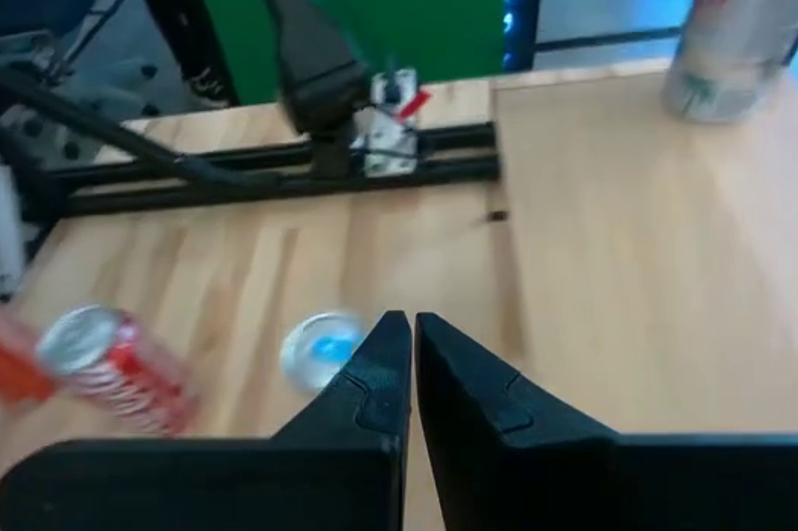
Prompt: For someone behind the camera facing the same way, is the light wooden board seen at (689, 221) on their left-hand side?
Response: No.

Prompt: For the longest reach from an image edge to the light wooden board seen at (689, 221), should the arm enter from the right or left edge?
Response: Left.

